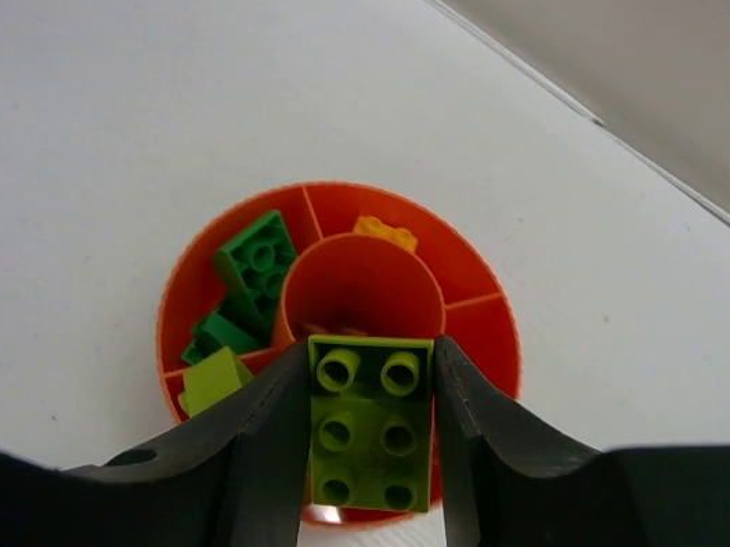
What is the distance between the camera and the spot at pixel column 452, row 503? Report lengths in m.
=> Roughly 0.099 m
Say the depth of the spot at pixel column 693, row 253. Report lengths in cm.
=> Roughly 42.2 cm
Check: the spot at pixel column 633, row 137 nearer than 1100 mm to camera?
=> Yes
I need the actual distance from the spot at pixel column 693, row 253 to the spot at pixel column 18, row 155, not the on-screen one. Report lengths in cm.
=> Roughly 48.0 cm
